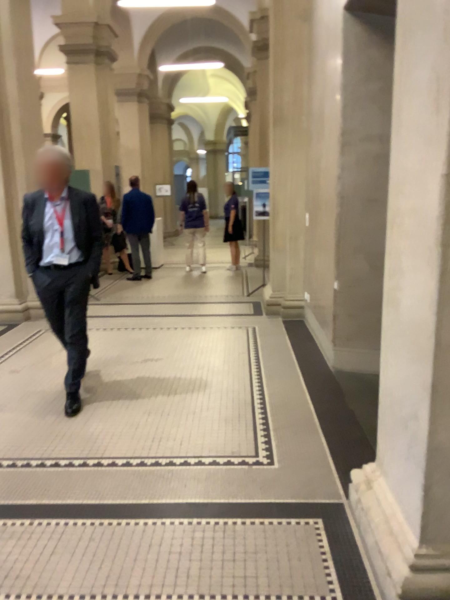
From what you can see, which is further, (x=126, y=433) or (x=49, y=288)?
(x=49, y=288)

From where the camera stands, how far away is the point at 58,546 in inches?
81.5

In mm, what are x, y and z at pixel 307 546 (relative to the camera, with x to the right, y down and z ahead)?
(341, 1040, 2035)

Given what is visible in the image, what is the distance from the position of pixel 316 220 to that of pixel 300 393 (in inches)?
55.4

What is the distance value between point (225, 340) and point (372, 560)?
10.5ft

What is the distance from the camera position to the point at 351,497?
218cm

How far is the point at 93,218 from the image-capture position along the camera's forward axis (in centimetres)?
343

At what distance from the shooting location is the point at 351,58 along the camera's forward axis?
11.7ft

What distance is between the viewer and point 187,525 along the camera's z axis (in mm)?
2186

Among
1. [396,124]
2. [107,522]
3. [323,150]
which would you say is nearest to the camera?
[396,124]

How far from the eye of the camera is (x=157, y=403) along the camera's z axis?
3.50 metres

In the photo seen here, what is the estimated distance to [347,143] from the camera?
3670 millimetres

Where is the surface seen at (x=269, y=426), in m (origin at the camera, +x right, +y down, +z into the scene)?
(0.28, 0.83, 3.08)

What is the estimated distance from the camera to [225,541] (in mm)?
2076

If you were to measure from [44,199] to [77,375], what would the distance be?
121 cm

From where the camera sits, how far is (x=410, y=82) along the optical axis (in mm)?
1581

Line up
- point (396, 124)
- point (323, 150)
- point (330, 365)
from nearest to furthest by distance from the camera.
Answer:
point (396, 124) < point (323, 150) < point (330, 365)

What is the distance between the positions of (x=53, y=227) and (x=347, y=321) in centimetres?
232

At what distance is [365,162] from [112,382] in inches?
102

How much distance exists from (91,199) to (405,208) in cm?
233

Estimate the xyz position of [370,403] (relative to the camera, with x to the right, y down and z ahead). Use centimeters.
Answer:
(102, 76, 344)

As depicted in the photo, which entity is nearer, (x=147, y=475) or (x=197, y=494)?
(x=197, y=494)
